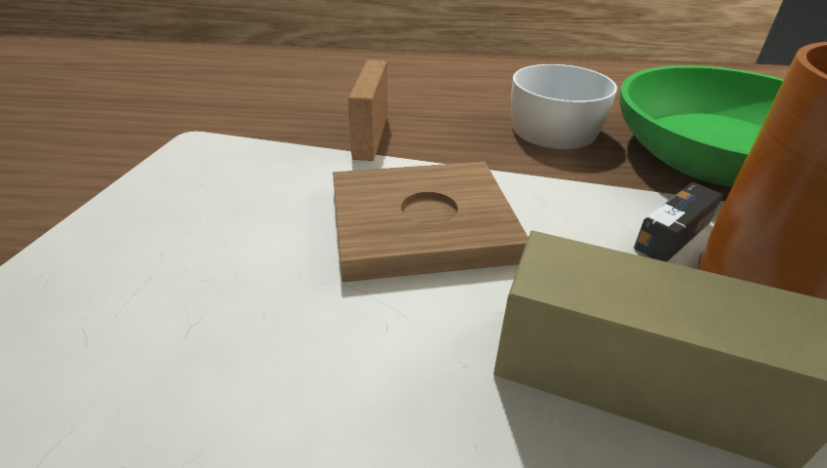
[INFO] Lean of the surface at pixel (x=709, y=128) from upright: 90 degrees
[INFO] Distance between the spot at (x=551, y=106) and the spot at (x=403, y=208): 0.13 metres
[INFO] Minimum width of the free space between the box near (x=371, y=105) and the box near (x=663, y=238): 0.16 metres
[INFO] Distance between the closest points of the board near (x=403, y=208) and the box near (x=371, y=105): 0.03 metres
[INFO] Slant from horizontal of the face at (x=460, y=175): 0 degrees
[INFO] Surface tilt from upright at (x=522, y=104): 4 degrees
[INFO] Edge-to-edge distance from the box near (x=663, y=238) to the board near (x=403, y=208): 0.06 metres
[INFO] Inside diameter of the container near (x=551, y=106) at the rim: 0.07 metres
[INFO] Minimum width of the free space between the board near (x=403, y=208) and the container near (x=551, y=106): 0.06 metres
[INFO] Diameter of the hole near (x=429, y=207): 0.03 metres
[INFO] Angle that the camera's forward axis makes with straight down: 52 degrees
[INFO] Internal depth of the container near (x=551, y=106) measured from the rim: 0.03 metres
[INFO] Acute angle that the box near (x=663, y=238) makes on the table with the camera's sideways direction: 42 degrees
